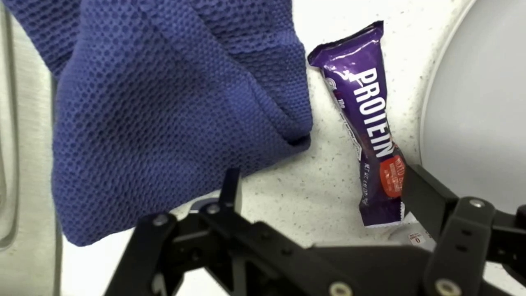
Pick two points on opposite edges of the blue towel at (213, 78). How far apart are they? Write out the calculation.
True size: about 15.9 cm
Endpoints: (56, 119), (304, 56)
Size in pixels = sqrt((304 - 56)^2 + (119 - 56)^2) = 256 px
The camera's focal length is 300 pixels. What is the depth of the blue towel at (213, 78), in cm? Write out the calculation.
Distance from the camera = focal length * true size / size in pixels = 300 * 15.9 / 256 = 18.6 cm
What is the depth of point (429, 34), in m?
0.20
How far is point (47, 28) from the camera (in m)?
0.18
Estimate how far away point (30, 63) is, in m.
0.21
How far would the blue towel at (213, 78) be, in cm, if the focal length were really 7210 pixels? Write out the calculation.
Distance from the camera = focal length * true size / size in pixels = 7210 * 15.9 / 256 = 447.8 cm
